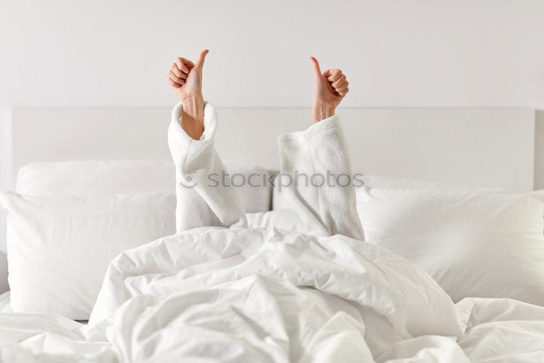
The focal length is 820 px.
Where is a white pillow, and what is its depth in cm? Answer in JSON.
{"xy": [124, 180], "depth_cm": 250.8}
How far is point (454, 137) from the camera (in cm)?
268.5
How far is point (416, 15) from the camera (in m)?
2.740
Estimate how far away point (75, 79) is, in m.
2.777
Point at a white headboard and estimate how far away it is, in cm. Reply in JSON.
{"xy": [255, 138], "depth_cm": 271.1}
